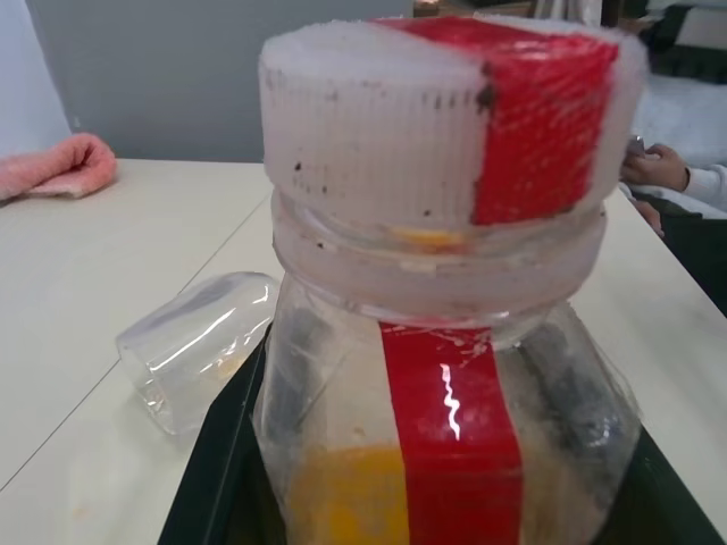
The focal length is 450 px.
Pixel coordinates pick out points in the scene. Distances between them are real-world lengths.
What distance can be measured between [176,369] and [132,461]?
5.4 centimetres

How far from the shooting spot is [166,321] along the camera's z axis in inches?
8.62

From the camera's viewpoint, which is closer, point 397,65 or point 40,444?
point 397,65

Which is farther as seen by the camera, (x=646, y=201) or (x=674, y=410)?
(x=646, y=201)

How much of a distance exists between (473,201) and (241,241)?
372 mm

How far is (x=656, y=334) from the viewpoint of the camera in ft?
0.956

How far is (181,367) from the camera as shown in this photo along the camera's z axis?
21.3 cm

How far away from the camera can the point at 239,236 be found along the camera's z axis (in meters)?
0.422

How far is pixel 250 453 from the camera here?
62mm

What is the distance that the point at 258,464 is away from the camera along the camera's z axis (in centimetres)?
6.2

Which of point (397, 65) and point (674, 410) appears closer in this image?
point (397, 65)

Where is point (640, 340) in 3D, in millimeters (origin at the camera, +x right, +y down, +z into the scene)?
(181, 42, 286)

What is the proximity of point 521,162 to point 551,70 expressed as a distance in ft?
0.039

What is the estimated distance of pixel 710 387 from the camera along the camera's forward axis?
0.825 feet

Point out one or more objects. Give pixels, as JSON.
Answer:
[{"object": "clear wine glass", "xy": [199, 346]}]

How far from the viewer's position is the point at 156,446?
0.226 meters

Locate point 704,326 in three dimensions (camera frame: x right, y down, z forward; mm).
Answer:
(232, 35, 298)

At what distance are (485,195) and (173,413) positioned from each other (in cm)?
20.2
